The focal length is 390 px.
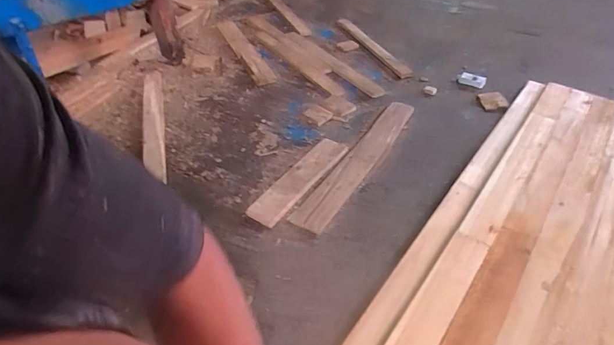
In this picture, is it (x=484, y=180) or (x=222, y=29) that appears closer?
(x=484, y=180)

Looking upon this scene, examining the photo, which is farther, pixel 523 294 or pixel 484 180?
pixel 484 180

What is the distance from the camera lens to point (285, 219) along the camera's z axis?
0.75m

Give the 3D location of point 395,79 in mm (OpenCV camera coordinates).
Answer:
(278, -290, 1172)

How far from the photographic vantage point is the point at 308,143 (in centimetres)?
93.6

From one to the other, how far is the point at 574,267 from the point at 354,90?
71.3cm

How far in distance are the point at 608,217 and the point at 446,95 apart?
1.797ft

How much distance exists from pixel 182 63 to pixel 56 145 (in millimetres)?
1159

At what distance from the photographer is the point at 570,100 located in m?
0.98

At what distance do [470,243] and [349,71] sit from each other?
71.6 cm

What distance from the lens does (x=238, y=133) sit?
0.99 meters

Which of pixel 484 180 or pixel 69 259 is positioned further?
pixel 484 180

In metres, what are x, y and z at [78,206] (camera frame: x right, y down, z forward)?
(-0.137, 0.020, 0.252)

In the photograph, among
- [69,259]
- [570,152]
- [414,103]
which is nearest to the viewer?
[69,259]

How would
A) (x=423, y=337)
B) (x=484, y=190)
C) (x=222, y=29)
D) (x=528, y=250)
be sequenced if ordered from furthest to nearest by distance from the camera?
(x=222, y=29) > (x=484, y=190) > (x=528, y=250) > (x=423, y=337)

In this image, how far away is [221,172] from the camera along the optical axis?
88.1 centimetres

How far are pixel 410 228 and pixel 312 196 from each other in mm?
206

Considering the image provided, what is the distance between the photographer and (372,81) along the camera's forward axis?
115.8 cm

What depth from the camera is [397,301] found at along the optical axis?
58.7 centimetres

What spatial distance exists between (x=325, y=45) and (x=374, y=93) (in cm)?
41.9

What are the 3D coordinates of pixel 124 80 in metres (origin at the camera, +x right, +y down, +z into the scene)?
(-0.560, -0.288, 1.278)

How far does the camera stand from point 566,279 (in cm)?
58.1

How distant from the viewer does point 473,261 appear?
617 mm
